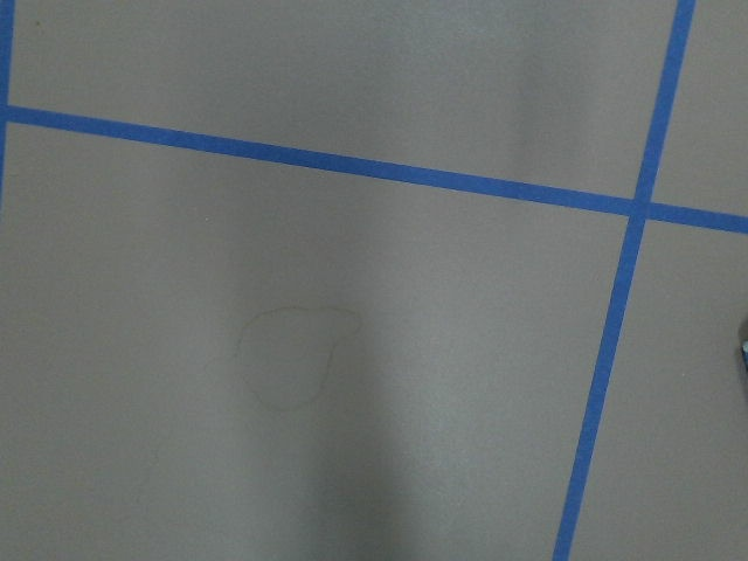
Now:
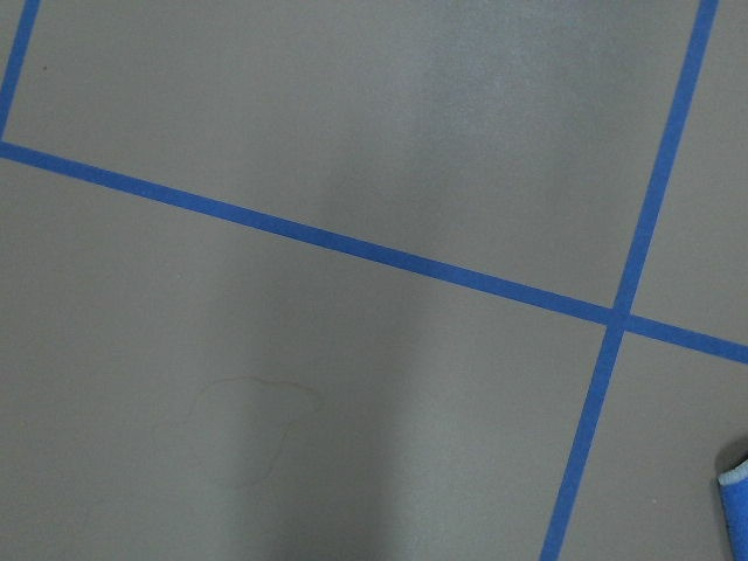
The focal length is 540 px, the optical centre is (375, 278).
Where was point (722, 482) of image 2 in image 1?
[746, 349]
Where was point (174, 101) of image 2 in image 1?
[174, 41]
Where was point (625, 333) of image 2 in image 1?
[648, 221]
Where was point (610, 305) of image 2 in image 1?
[631, 196]
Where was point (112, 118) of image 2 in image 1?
[115, 67]
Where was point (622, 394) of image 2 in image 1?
[647, 280]
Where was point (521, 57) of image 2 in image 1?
out of view
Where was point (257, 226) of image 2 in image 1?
[276, 159]
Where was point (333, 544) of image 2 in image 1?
[388, 447]
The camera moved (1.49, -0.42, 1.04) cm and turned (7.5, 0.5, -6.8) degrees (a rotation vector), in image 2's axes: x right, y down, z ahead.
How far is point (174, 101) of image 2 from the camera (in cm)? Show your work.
Same point in image 1: (174, 41)
Lens distortion: small
With the camera's turn undone = (174, 41) rotated by (-7.5, -0.5, 6.8) degrees = (203, 100)
Disparity in x = 203 - 174 = 29 px
Pixels from centre = 203 - 375 = -172 px
Depth = (focal length * move right - pixels from centre * move ahead) / disparity = (540 * 1.49 - (-172) * 1.04) / 29 = (804.6 - (-178.88)) / 29 = 983.48 / 29 = 33.9 cm
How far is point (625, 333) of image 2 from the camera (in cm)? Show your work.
Same point in image 1: (648, 221)
Lens distortion: small
With the camera's turn undone = (648, 221) rotated by (-7.5, -0.5, 6.8) degrees = (642, 324)
Disparity in x = 642 - 625 = 17 px
Pixels from centre = 642 - 375 = 267 px
Depth = (focal length * move right - pixels from centre * move ahead) / disparity = (540 * 1.49 - 267 * 1.04) / 17 = (804.6 - 277.68) / 17 = 526.92 / 17 = 31.0 cm
